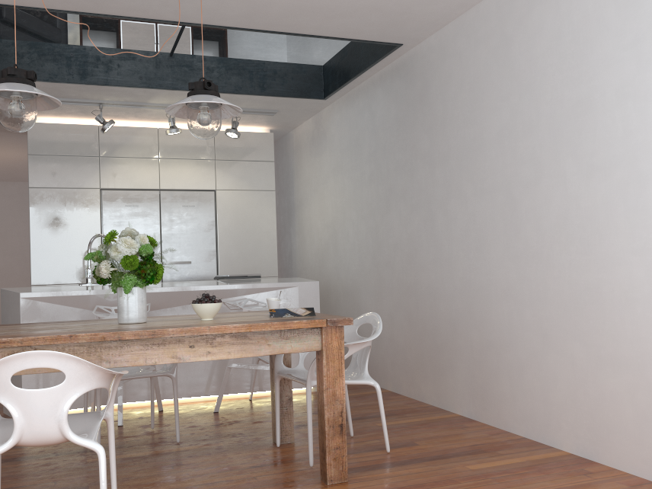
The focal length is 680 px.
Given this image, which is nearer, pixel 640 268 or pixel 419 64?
pixel 640 268

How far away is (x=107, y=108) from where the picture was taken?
6.22 meters

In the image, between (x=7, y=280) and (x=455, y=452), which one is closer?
(x=455, y=452)

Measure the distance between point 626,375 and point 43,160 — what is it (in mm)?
5433

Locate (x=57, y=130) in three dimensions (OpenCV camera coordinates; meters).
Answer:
(-2.55, -1.08, 6.46)

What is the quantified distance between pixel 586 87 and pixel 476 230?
1149 mm

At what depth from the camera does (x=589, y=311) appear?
126 inches

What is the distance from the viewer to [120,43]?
212 inches

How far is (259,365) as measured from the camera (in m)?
4.68

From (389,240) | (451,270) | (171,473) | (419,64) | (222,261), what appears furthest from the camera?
(222,261)

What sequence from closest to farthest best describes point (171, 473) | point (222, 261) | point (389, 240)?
point (171, 473), point (389, 240), point (222, 261)

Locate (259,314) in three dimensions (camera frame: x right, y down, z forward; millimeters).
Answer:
(-339, 359, 3432)

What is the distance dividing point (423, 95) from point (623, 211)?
79.2 inches

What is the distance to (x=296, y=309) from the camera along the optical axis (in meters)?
3.29

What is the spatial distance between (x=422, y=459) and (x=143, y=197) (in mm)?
4373

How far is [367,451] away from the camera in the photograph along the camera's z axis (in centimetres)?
350

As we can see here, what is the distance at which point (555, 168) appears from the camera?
341cm

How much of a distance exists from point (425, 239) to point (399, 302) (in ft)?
2.05

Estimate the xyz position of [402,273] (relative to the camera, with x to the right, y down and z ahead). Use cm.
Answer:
(57, 22, 501)

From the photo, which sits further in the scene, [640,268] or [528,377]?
[528,377]

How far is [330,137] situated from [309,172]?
673 millimetres

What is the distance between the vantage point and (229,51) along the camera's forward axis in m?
5.66

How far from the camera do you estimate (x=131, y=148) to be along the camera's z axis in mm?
6687
